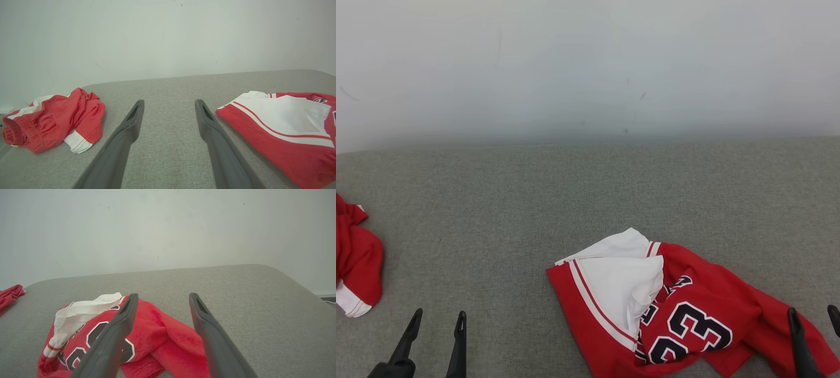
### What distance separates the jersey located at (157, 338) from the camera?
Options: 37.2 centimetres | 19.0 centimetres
19.0 centimetres

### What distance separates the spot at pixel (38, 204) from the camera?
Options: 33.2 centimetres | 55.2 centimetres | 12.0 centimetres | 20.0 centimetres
55.2 centimetres

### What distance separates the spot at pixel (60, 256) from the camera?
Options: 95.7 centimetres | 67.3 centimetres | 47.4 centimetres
67.3 centimetres

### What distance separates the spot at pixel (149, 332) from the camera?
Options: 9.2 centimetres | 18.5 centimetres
18.5 centimetres

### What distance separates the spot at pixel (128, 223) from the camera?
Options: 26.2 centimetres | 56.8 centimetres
56.8 centimetres

